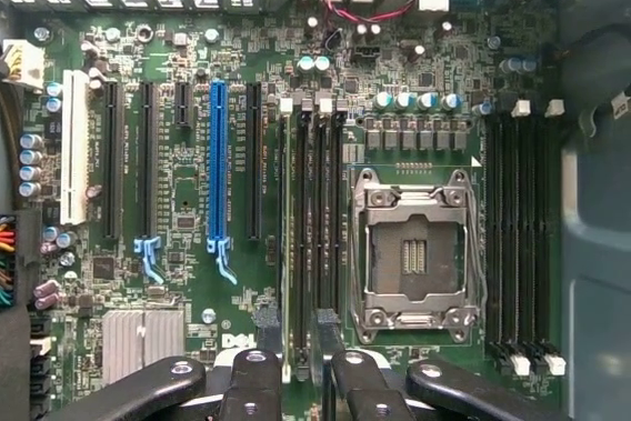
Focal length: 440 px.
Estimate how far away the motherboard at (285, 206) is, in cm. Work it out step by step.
Physical size ~ 31.0 cm
Edges: (40, 208), (556, 204)
Apparent size = sqrt((556 - 40)**2 + (208 - 204)**2) = 516 px
Depth = focal length * physical size / apparent size = 440 * 31.0 / 516 = 26.4 cm
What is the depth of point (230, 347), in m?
0.259
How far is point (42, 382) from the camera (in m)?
0.248
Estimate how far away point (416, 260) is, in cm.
26.2
